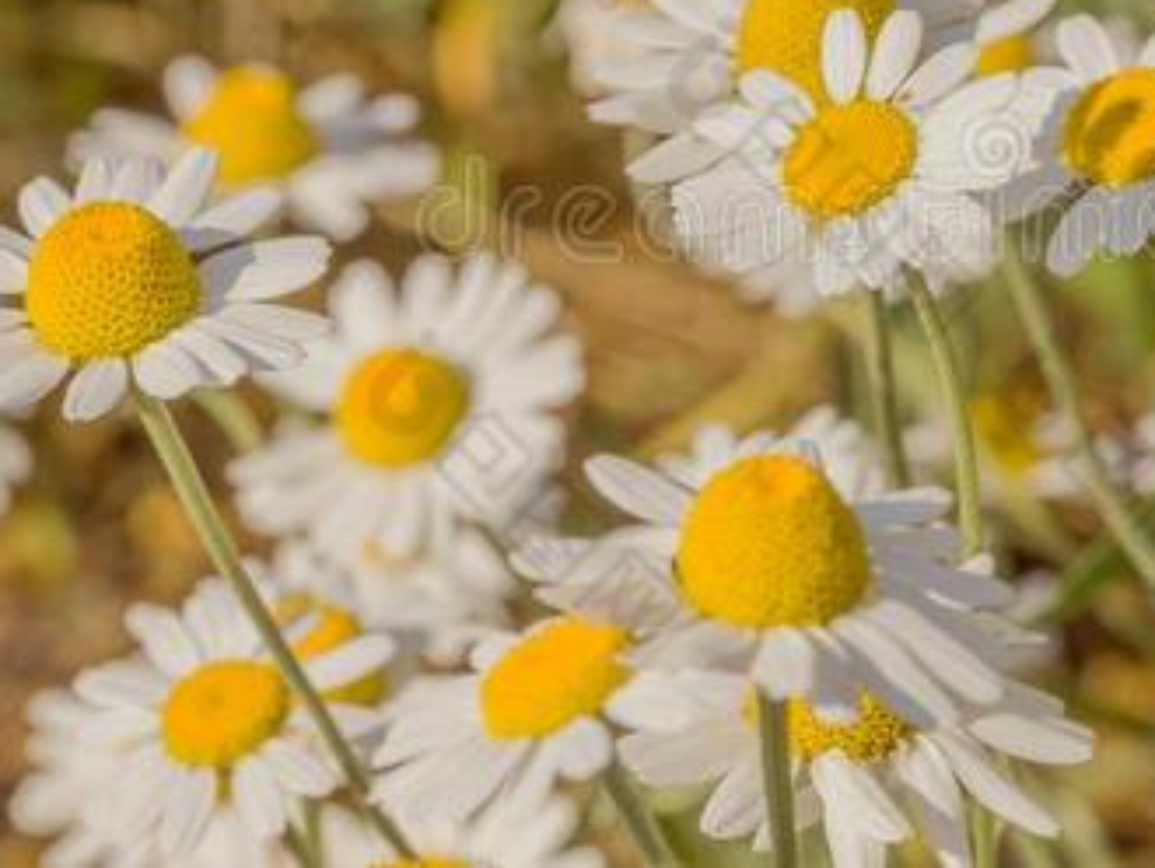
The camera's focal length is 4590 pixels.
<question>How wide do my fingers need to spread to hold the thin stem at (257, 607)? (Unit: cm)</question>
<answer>0.1 cm.</answer>
